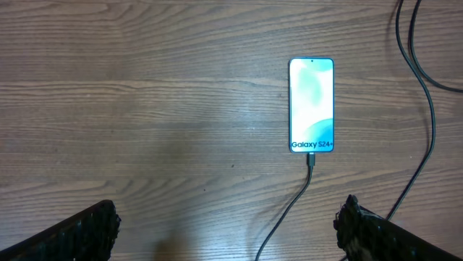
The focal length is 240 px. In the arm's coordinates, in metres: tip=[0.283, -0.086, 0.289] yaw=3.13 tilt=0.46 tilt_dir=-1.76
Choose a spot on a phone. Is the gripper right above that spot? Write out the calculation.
Phone: pixel (311, 69)
Spot straight below the gripper: (216, 149)
Offset right in the picture ≈ 0.156 m
Offset up in the picture ≈ 0.136 m
Picture right, in the arm's axes = (cos(yaw), sin(yaw)) = (cos(3.13), sin(3.13)) = (-1.000, 0.012)
Picture up, in the arm's axes = (-sin(yaw), cos(yaw)) = (-0.012, -1.000)
Move = offset right × picture right + offset up × picture up = 0.156 × (-1.000, 0.012) + 0.136 × (-0.012, -1.000) = (-0.158, -0.134) m
Target = tip + move = (0.283, -0.086) + (-0.158, -0.134) = (0.125, -0.220) m
Distance to move = √((-0.158)² + (-0.134)²) = 0.207 m
Lined up (within 0.02 m)? 0.207 ≥ 0.02, so no
